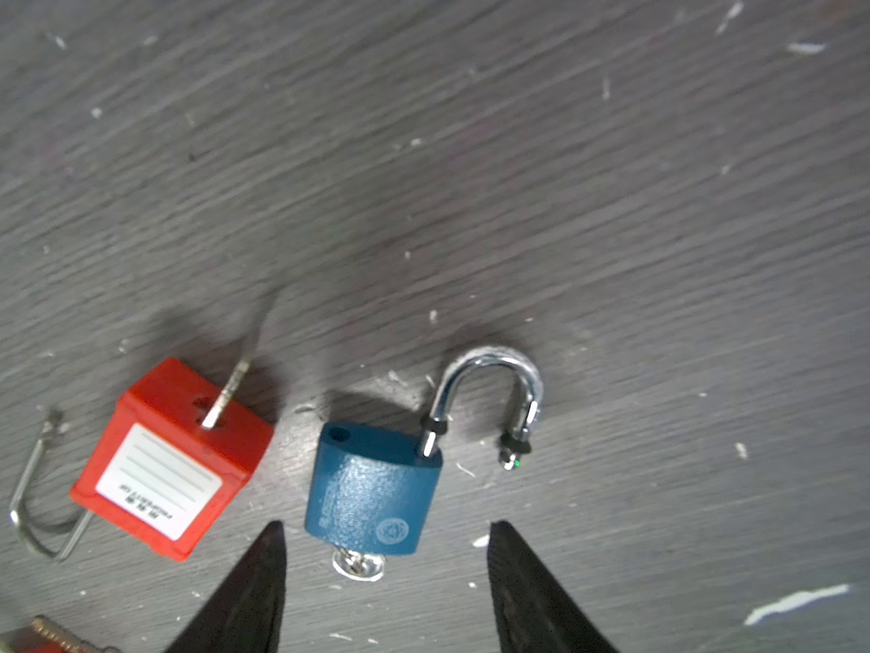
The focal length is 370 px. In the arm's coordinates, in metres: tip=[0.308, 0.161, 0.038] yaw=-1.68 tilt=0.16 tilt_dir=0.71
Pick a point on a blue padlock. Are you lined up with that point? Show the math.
Blue padlock: pixel (372, 497)
Going straight down, the gripper lands at: (390, 507)
Gap right in the picture ≈ -0.005 m
Gap up in the picture ≈ 0.003 m
Picture right, in the arm's axes = (cos(yaw), sin(yaw)) = (cos(-1.68), sin(-1.68)) = (-0.109, -0.994)
Picture up, in the arm's axes = (-sin(yaw), cos(yaw)) = (0.994, -0.109)
Move = gap right * picture right + gap up * picture up = -0.005 * (-0.109, -0.994) + 0.003 * (0.994, -0.109) = (0.004, 0.005) m
Target = tip + move = (0.308, 0.161) + (0.004, 0.005) = (0.312, 0.166) m
Length of the move = sqrt(0.004^2 + 0.005^2) = 0.006 m
Lined up (within 0.02 m)? 0.006 < 0.02, so yes
